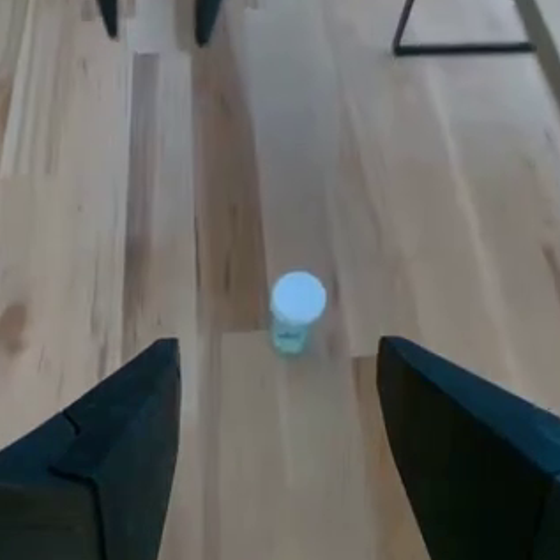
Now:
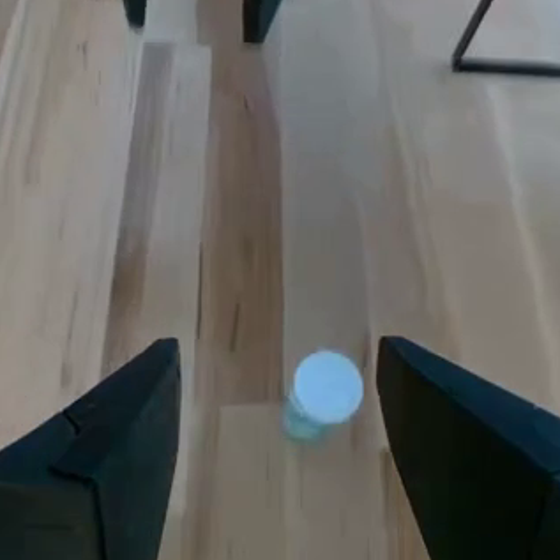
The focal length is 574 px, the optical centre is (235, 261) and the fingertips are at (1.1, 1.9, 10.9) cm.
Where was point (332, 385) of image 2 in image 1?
[304, 296]
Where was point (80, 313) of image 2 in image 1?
[101, 276]
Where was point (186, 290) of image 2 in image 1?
[185, 252]
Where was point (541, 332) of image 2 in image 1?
[478, 261]
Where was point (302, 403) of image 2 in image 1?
[282, 312]
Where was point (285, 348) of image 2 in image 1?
[269, 287]
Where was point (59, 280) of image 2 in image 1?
[82, 252]
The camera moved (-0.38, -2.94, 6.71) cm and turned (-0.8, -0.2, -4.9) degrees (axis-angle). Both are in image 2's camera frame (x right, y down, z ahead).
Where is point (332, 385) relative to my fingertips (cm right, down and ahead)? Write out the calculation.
In image 1: (304, 296)
Lens distortion: small
Corrected for the turn = (304, 296) rotated by (0.8, 0.2, 4.9) degrees = (303, 294)
Disparity in y = 294 - 385 = -91 px
Pixels from centre = 294 - 261 = 33 px
Depth = (focal length * move down - pixels from centre * move ahead) / disparity = (574 * (-2.94) - 33 * 6.71) / (-91) = (-1687.56 - 221.43) / (-91) = -1908.99 / (-91) = 21.0 cm
Right of the camera = (x - centre x) * depth / focal length = (332 - 235) * 21.0 / 574 = 3.5 cm
Down from the camera = (y - centre y) * depth / focal length = (385 - 261) * 21.0 / 574 = 4.5 cm
Offset = (right, down, depth) - fingertips = (3.5, 4.5, 21.0) - (1.1, 1.9, 10.9) = (2.4, 2.6, 10.1) cm
Between the fingers? no
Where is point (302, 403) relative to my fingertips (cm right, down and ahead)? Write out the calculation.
In image 1: (282, 312)
Lens distortion: small
Corrected for the turn = (282, 312) rotated by (0.8, 0.2, 4.9) degrees = (280, 308)
Disparity in y = 308 - 403 = -95 px
Pixels from centre = 308 - 261 = 47 px
Depth = (focal length * move down - pixels from centre * move ahead) / disparity = (574 * (-2.94) - 47 * 6.71) / (-95) = (-1687.56 - 315.37) / (-95) = -2002.93 / (-95) = 21.1 cm
Right of the camera = (x - centre x) * depth / focal length = (302 - 235) * 21.1 / 574 = 2.5 cm
Down from the camera = (y - centre y) * depth / focal length = (403 - 261) * 21.1 / 574 = 5.2 cm
Offset = (right, down, depth) - fingertips = (2.5, 5.2, 21.1) - (1.1, 1.9, 10.9) = (1.4, 3.3, 10.2) cm
Between the fingers? no
